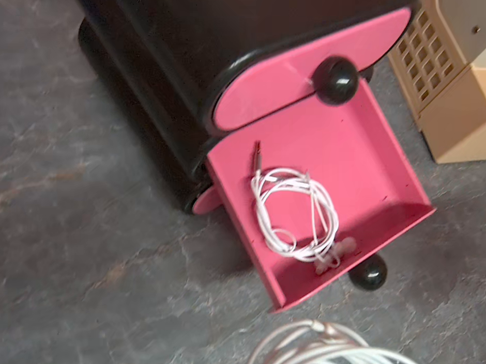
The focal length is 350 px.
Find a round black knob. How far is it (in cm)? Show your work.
Location: (336, 75)
Edge pixels: (320, 64), (352, 96)
Apparent span = sqrt((352 - 320)^2 + (96 - 64)^2) = 45 px
Physical span: about 2.9 cm
Distance from the camera = focal length * physical span / apparent span = 350 * 2.9 / 45 = 22.6 cm
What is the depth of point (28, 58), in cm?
35.6
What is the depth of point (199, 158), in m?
0.242
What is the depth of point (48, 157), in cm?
32.3
